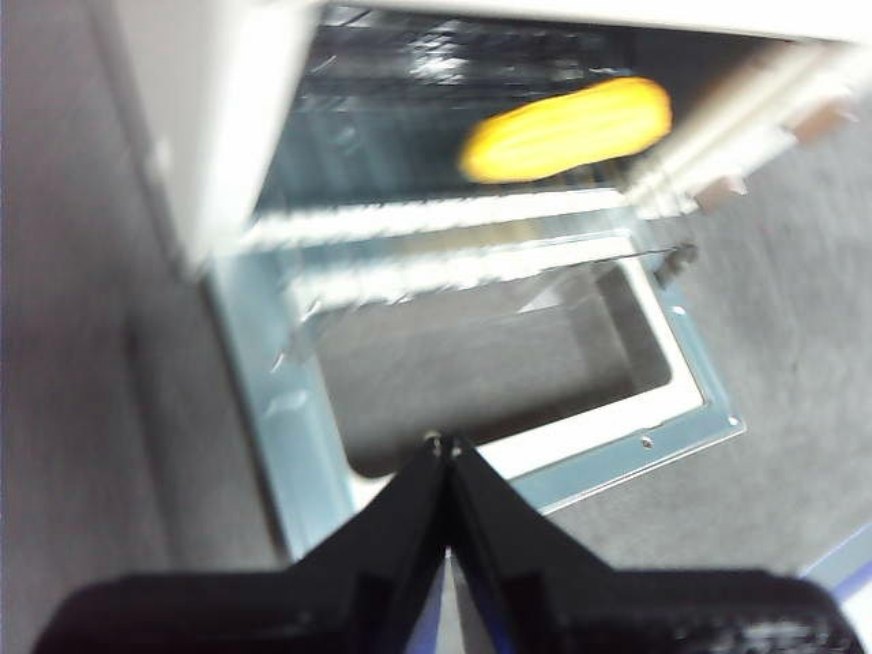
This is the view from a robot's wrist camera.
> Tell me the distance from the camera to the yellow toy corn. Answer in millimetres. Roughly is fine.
306 mm
